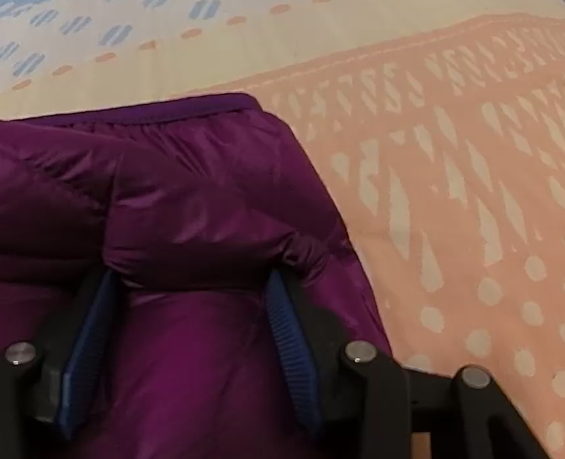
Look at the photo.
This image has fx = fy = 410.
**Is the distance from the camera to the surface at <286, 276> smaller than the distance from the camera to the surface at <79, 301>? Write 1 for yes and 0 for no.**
0

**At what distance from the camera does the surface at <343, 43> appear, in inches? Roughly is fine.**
9 in

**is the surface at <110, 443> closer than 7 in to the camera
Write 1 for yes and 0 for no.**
1

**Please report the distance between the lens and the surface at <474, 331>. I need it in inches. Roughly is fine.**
5 in

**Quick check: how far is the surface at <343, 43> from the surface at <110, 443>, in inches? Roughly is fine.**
9 in

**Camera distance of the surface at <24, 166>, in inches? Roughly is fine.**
3 in

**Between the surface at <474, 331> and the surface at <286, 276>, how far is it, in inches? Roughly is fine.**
3 in

